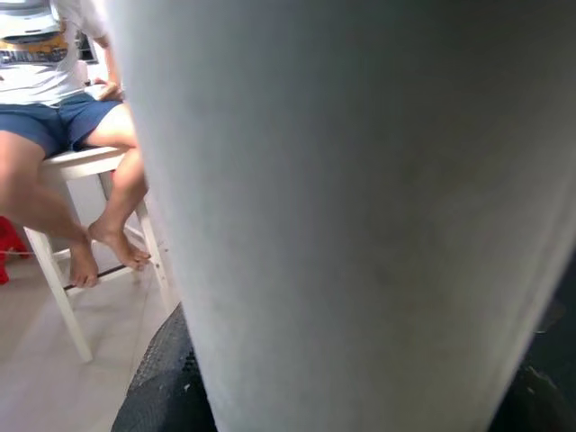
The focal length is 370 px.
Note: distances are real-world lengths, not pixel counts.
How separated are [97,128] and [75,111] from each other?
0.09 m

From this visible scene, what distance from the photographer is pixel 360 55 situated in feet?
0.15

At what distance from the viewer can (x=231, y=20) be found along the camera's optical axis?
0.155 ft

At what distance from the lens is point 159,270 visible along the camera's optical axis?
131.1 centimetres

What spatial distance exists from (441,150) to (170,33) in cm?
4.1

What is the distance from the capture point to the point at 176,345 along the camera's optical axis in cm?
6.7

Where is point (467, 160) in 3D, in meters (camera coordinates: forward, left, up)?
(0.050, -0.025, 0.007)

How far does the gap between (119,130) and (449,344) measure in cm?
111.3

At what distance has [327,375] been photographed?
0.203 feet

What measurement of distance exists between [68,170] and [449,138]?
1.17 meters

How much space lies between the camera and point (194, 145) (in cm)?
5.4

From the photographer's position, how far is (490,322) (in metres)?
0.06

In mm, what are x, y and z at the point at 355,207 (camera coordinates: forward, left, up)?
(52, -10, 1)

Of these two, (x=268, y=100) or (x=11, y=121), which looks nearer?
(x=268, y=100)

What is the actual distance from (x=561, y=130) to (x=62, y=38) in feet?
4.15

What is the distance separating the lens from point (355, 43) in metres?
0.05

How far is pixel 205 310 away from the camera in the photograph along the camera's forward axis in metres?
0.06

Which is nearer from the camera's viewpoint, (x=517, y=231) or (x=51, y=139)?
(x=517, y=231)

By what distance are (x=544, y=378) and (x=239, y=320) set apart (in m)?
0.06

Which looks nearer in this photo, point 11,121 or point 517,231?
point 517,231

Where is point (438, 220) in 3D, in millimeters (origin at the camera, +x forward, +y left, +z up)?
(52, -22, -1)
